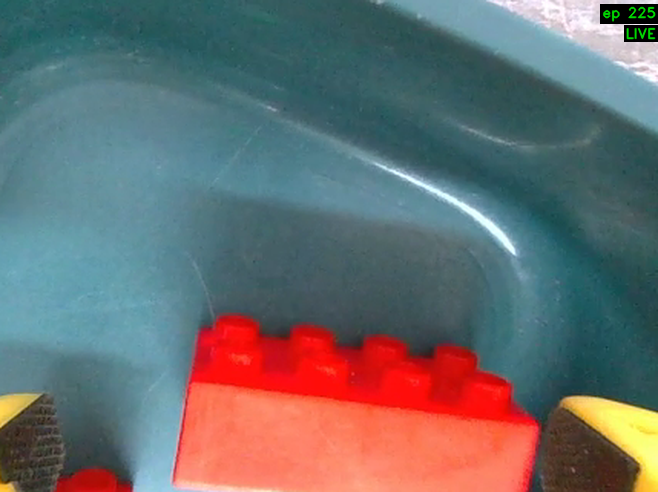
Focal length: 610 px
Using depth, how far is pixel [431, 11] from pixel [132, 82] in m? 0.07 m.
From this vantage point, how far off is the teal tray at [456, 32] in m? 0.07 m.
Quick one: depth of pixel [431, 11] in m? 0.07 m.
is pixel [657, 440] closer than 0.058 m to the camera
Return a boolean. False
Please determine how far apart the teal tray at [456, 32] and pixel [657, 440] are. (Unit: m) 0.06 m.
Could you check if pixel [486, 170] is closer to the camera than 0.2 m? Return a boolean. True
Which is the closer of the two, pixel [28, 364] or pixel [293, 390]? Pixel [293, 390].
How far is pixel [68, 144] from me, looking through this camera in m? 0.12 m.
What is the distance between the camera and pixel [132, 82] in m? 0.12 m.
